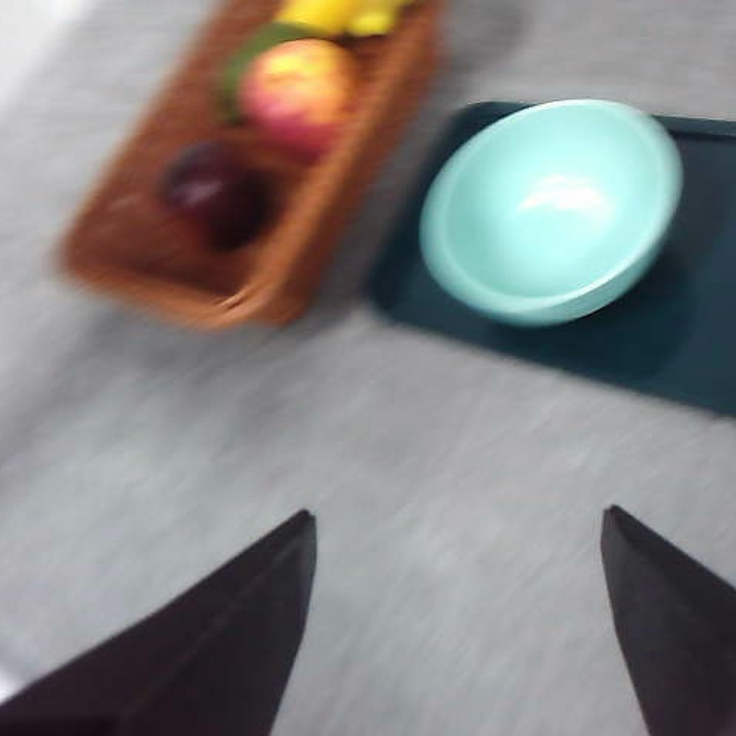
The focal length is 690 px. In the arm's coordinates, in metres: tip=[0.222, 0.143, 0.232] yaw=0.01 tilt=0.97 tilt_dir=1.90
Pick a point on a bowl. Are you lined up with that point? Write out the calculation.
Bowl: at (546, 215)
Going straight down, the gripper lands at: (659, 672)
Offset right in the picture ~ -0.025 m
Offset up in the picture ~ 0.238 m
Picture right, in the arm's axes = (cos(yaw), sin(yaw)) = (cos(0.01), sin(0.01)) = (1.000, 0.010)
Picture up, in the arm's axes = (-sin(yaw), cos(yaw)) = (-0.010, 1.000)
Move = offset right * picture right + offset up * picture up = -0.025 * (1.000, 0.010) + 0.238 * (-0.010, 1.000) = (-0.027, 0.238) m
Goal = tip + move = (0.222, 0.143) + (-0.027, 0.238) = (0.195, 0.381) m
Distance to move = sqrt((-0.027)**2 + 0.238**2) = 0.240 m
Lined up (within 0.02 m)? 0.240 >= 0.02, so no
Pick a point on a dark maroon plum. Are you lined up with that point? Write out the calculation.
Dark maroon plum: at (209, 184)
Going straight down, the gripper lands at: (659, 672)
Offset right in the picture ~ -0.223 m
Offset up in the picture ~ 0.281 m
Picture right, in the arm's axes = (cos(yaw), sin(yaw)) = (cos(0.01), sin(0.01)) = (1.000, 0.010)
Picture up, in the arm's axes = (-sin(yaw), cos(yaw)) = (-0.010, 1.000)
Move = offset right * picture right + offset up * picture up = -0.223 * (1.000, 0.010) + 0.281 * (-0.010, 1.000) = (-0.226, 0.279) m
Goal = tip + move = (0.222, 0.143) + (-0.226, 0.279) = (-0.004, 0.422) m
Distance to move = sqrt((-0.226)**2 + 0.279**2) = 0.359 m
Lined up (within 0.02 m)? 0.359 >= 0.02, so no
